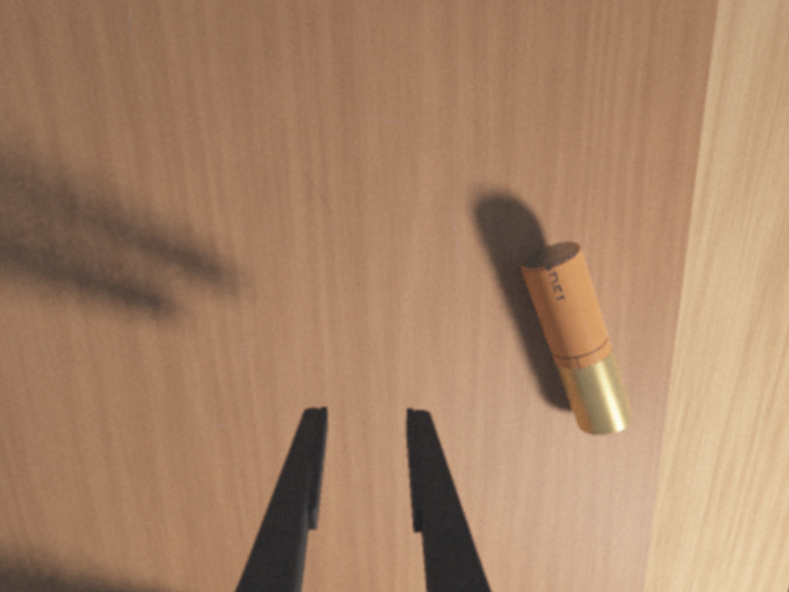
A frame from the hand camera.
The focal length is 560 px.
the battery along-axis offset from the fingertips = 1.4 in
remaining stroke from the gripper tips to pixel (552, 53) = 2.8 in
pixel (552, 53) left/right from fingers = right: 2.1 in
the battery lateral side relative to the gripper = right
